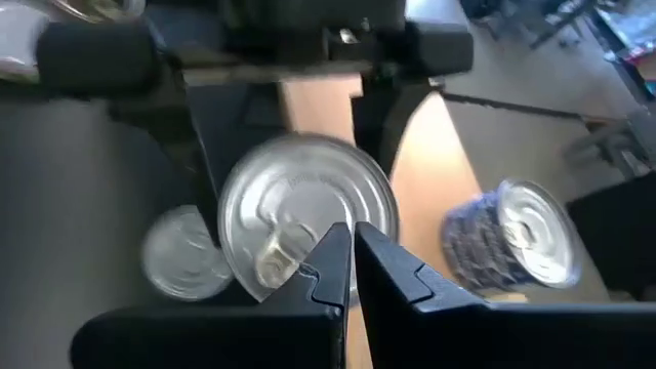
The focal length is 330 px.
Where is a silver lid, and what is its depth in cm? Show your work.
Pixel: (305, 183)
Edge pixels: (222, 240), (379, 168)
Size in pixels = √((379 − 222)² + (240 − 168)²) = 173 px
True size ≈ 8.4 cm
Distance = focal length × true size / size in pixels = 330 × 8.4 / 173 = 16.0 cm
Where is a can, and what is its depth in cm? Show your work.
Pixel: (510, 241)
Edge pixels: (504, 181), (515, 291)
Size in pixels = √((515 − 504)² + (291 − 181)²) = 111 px
True size ≈ 8.8 cm
Distance = focal length × true size / size in pixels = 330 × 8.8 / 111 = 26.2 cm
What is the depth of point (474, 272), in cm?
28.1
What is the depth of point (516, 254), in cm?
24.6
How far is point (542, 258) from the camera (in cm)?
25.0
